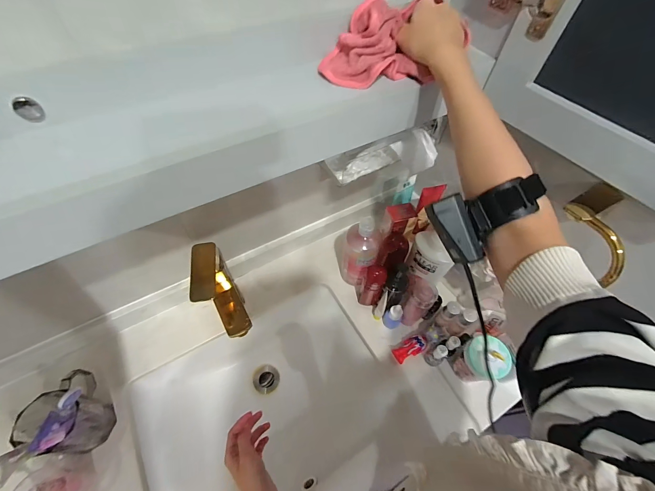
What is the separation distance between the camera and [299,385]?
2.246 feet

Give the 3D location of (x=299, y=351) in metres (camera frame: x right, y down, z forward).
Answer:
(-0.066, 0.251, 0.706)

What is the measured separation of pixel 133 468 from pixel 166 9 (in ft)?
2.044

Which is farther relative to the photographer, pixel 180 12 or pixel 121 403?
pixel 121 403

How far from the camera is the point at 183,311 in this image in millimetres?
609

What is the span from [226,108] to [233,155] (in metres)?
0.074

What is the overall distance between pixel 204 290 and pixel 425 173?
0.514 metres

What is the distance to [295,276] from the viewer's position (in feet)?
2.295

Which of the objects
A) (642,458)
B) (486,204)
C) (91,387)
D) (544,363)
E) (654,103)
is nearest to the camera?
(642,458)

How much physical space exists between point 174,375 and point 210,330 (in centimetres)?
11.3

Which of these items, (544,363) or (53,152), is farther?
(53,152)

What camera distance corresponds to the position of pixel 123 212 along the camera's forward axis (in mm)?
274

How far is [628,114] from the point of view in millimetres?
397

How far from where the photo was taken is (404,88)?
1.191ft

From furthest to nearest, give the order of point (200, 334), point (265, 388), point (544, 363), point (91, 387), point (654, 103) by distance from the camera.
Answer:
point (265, 388)
point (200, 334)
point (91, 387)
point (654, 103)
point (544, 363)

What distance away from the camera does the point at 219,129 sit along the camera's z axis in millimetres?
342

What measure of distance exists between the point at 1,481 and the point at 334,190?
61.8 cm

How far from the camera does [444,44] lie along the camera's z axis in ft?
1.020

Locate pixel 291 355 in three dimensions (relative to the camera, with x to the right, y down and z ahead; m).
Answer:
(-0.085, 0.261, 0.707)

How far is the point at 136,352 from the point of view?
56.1 centimetres

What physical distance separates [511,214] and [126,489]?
64.4cm

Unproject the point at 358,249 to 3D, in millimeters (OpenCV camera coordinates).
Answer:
(59, 8, 566)
